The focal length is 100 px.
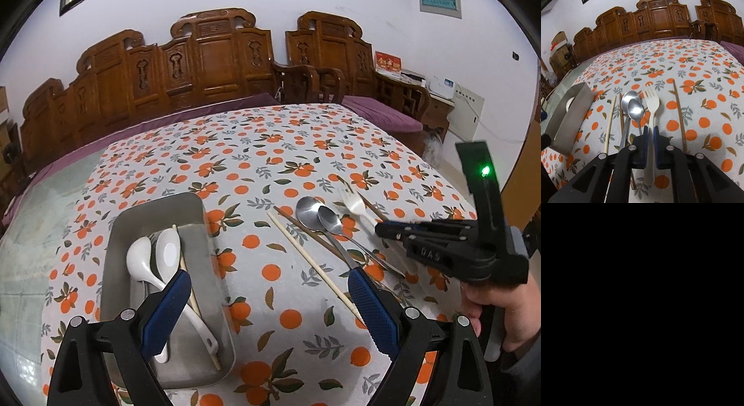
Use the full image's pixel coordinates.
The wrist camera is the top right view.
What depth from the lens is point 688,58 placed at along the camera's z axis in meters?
0.27

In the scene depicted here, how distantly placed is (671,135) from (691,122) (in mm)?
40

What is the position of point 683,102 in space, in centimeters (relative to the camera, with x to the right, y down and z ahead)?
(7.7, 0.1, 16.9)

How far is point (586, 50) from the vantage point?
4.478 ft

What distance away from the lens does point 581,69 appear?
0.63 meters

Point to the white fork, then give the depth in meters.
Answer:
(651, 100), 0.168 meters

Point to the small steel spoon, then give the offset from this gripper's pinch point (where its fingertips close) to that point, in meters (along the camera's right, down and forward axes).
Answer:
(636, 109), offset (-0.024, -0.027, 0.048)

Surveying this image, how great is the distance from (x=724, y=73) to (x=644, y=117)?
0.819 feet

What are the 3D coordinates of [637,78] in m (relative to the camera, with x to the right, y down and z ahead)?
(-0.016, -0.064, 0.263)

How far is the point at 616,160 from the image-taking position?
6.1cm

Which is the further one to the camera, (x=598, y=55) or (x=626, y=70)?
(x=598, y=55)

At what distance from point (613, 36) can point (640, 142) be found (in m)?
1.49

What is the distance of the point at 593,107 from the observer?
23.7 cm

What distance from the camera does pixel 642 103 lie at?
19.4cm

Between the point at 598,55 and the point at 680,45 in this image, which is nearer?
the point at 680,45

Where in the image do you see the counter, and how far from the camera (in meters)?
[729, 125], 0.108 meters

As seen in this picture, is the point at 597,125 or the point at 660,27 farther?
the point at 660,27

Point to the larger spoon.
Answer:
[630,97]

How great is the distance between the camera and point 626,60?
396mm

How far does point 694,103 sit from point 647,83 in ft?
0.40

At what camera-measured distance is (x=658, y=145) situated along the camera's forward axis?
82 mm
